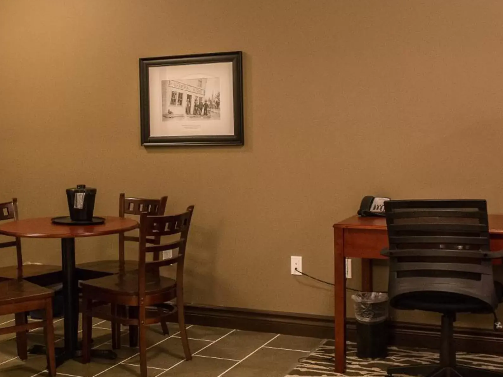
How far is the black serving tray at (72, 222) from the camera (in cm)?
436.7
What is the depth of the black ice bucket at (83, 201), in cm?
428.9
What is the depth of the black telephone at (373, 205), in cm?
420.3
